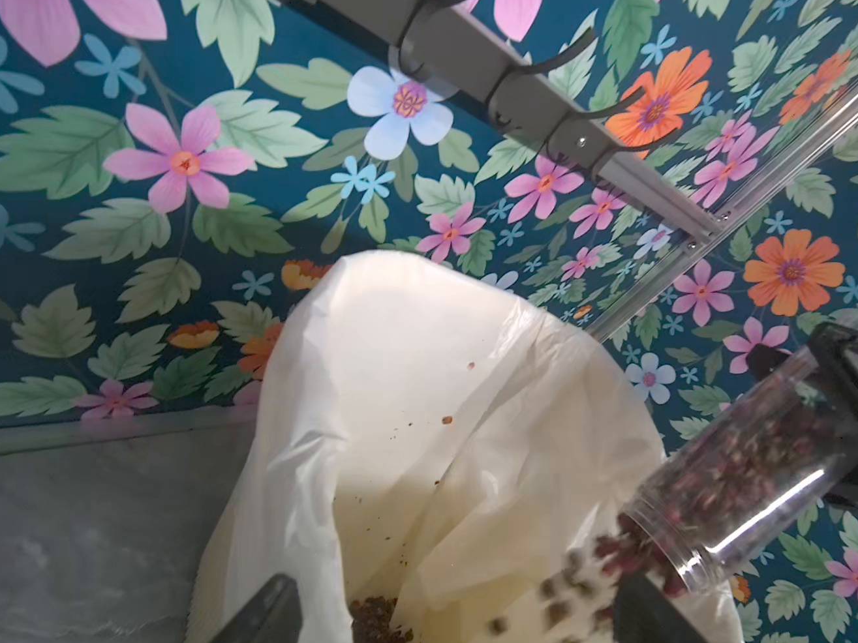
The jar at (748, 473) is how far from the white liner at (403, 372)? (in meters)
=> From the white liner to the jar it is 0.203 metres.
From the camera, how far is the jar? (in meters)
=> The distance between the lens and the jar is 0.210 metres.
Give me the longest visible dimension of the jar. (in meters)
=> Taking its longest dimension, the jar measures about 0.106 metres.
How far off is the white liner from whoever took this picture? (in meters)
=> The white liner is at a depth of 0.297 metres.
